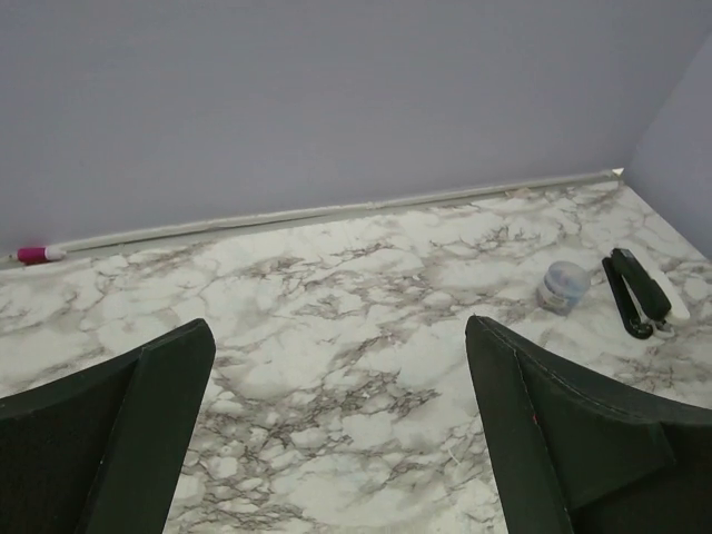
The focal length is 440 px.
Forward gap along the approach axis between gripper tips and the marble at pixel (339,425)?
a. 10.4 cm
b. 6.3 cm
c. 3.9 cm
a
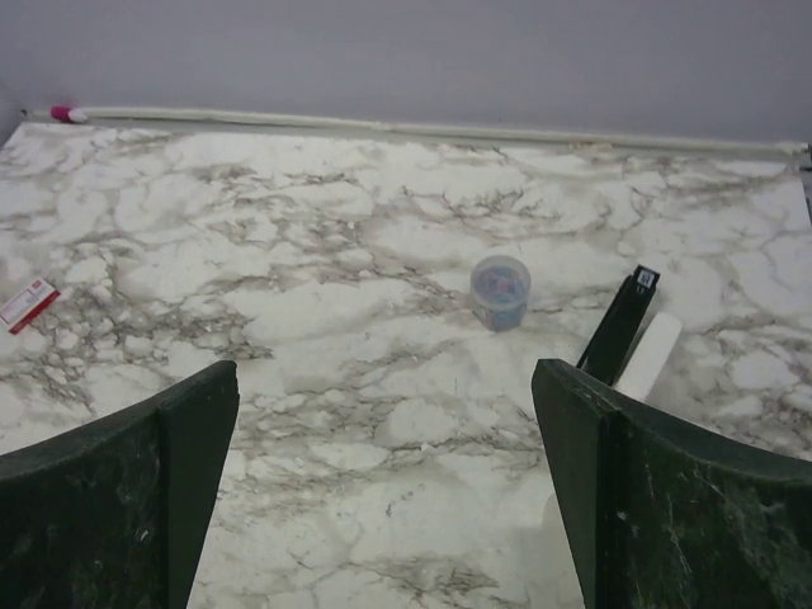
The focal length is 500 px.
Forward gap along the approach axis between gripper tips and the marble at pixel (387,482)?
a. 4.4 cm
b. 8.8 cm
b
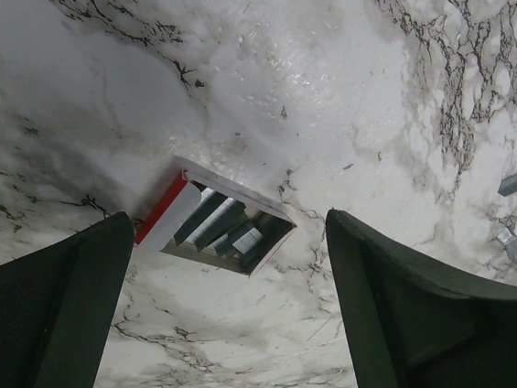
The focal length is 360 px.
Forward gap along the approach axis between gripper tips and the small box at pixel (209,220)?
1.3 cm.
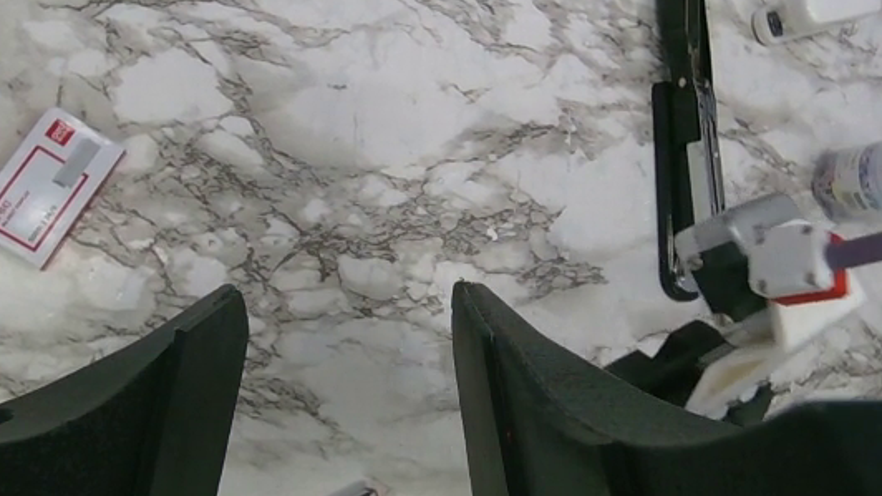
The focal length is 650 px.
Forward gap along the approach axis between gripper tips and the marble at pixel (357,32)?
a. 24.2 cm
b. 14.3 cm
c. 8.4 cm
a
